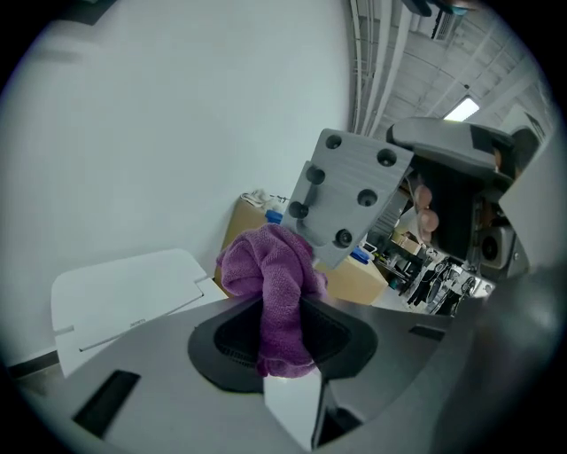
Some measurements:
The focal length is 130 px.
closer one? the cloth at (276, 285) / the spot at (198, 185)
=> The cloth at (276, 285).
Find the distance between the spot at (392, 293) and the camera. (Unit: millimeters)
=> 2115 millimetres.
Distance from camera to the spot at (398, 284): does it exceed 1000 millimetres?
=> Yes.
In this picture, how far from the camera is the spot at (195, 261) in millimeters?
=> 363 millimetres.
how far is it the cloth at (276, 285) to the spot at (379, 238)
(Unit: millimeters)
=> 3488 millimetres.
